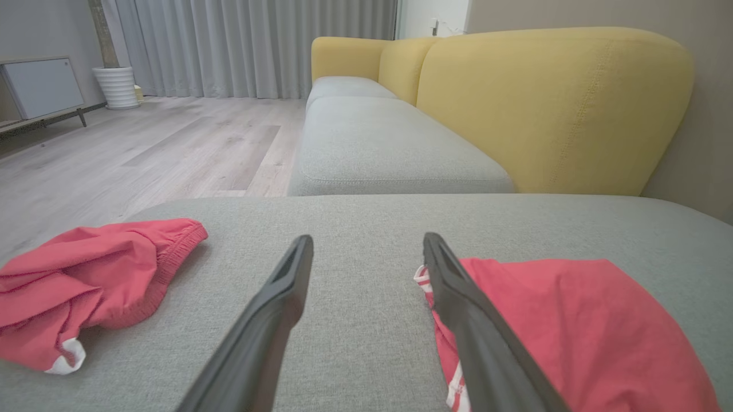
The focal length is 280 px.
distance camera the garment at [572, 325]
Report lengths in metres. Number only. -> 0.21
distance camera the surface at [281, 159]
Report lengths in metres. Number only. -> 1.67
distance camera the surface at [167, 123]
Report lengths in metres. Number only. -> 2.23
distance camera the surface at [352, 330]
Report lengths in metres. Number only. -> 0.24
distance camera the surface at [240, 105]
Report lengths in metres. Number only. -> 3.02
distance camera the surface at [284, 218]
Report lengths in metres. Number only. -> 0.39
